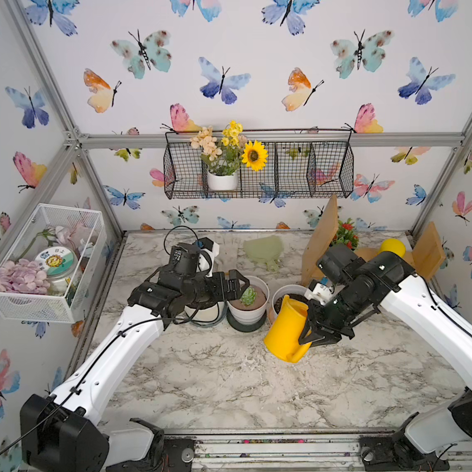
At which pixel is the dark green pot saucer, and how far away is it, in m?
(240, 327), 0.960 m
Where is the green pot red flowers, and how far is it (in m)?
(346, 235), 0.963 m
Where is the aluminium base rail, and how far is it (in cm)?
(213, 456), 76.3 cm
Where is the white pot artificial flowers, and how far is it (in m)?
(223, 154), 0.877 m
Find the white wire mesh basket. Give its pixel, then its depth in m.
(50, 276), 0.648 m
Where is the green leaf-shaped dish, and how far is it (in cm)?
(267, 250), 118.3 cm
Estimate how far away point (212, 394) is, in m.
0.850
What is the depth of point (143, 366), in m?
0.899
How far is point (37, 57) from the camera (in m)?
0.768
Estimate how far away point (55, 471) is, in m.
0.413
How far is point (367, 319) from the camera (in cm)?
54.8
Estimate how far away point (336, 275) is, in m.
0.590
